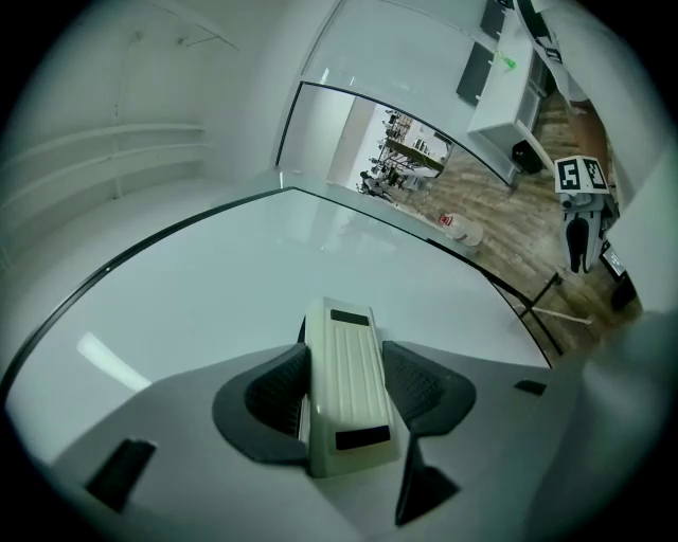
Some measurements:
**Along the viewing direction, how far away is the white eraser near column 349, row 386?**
It's 8.1cm away.

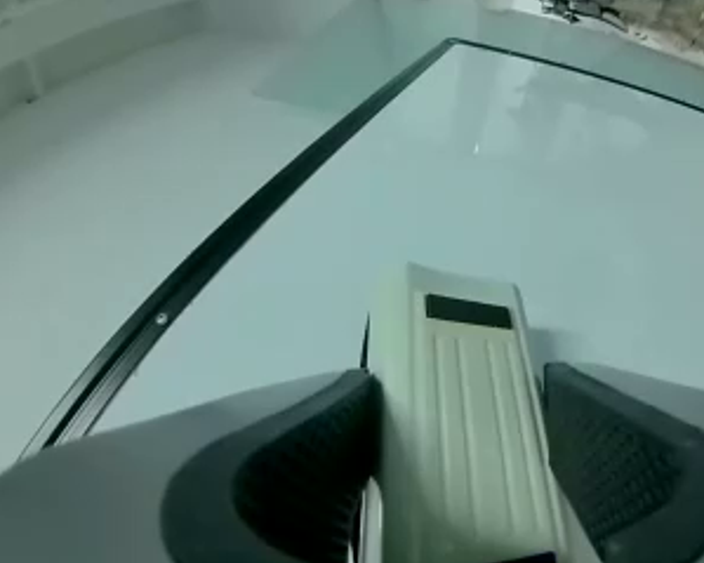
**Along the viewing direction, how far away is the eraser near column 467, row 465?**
It's 8.9cm away.

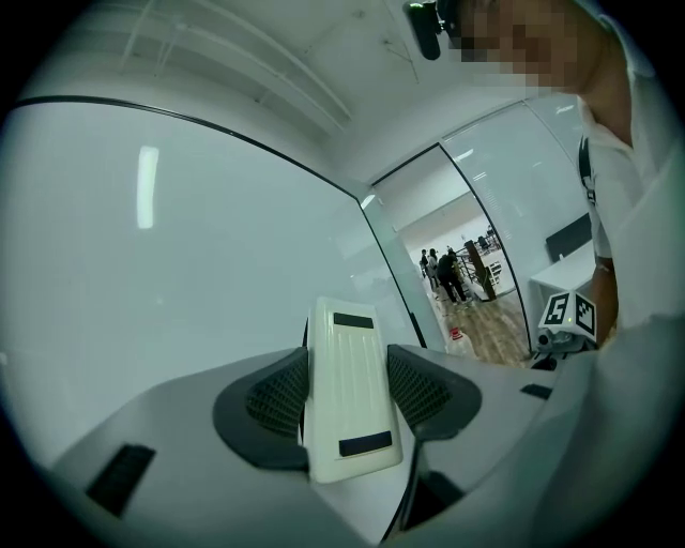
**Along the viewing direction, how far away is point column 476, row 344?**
It's 165.6cm away.

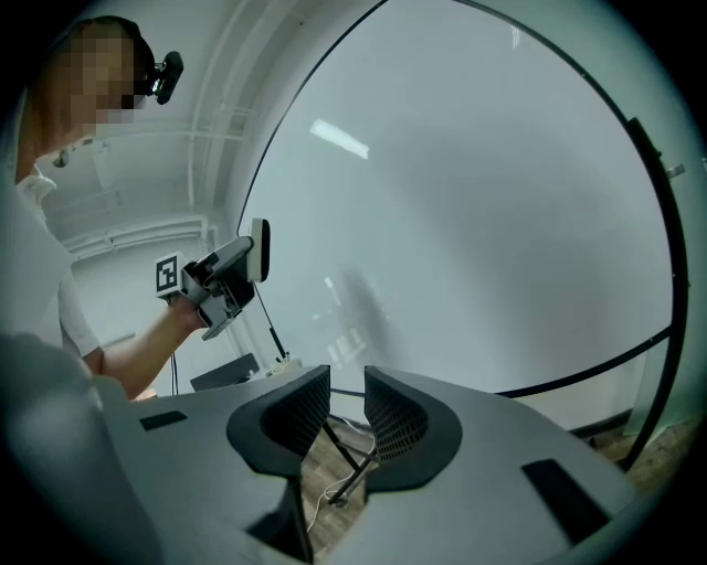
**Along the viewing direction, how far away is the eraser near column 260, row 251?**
It's 25.8cm away.

